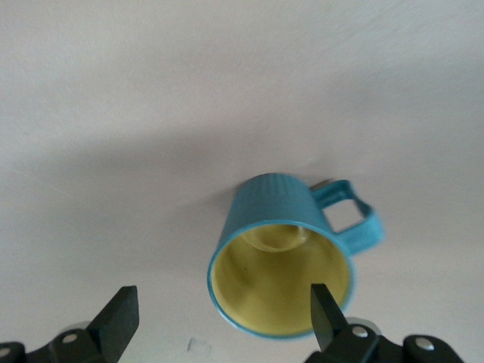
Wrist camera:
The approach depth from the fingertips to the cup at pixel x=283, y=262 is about 8 cm.
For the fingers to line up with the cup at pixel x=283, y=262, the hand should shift 5 cm to the right.
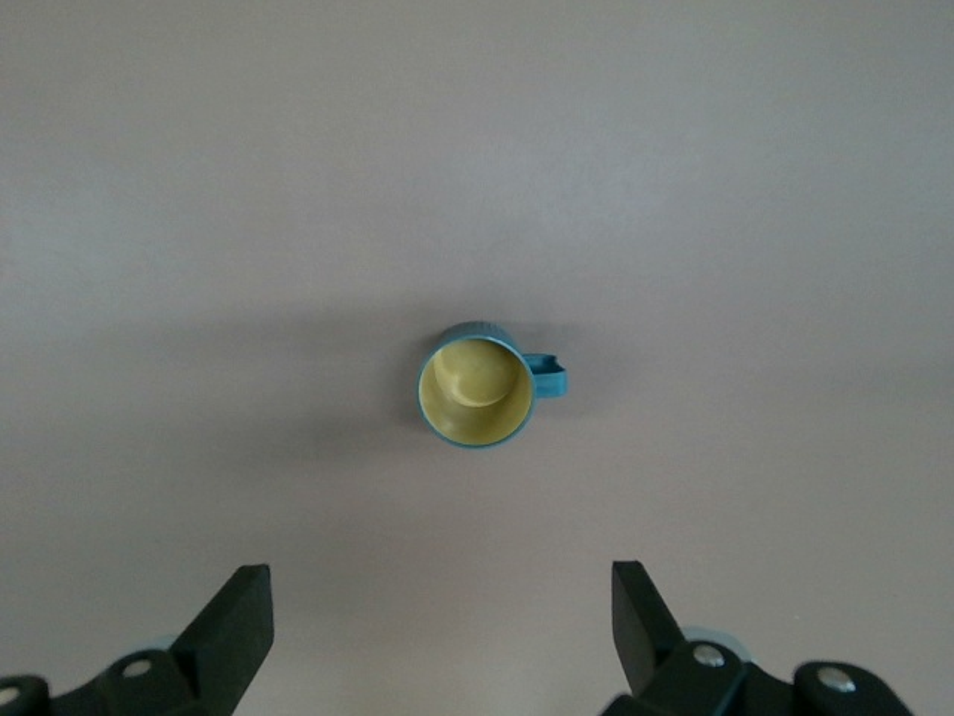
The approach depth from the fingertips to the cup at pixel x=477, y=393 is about 34 cm.
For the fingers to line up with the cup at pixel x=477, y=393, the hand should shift 1 cm to the right.
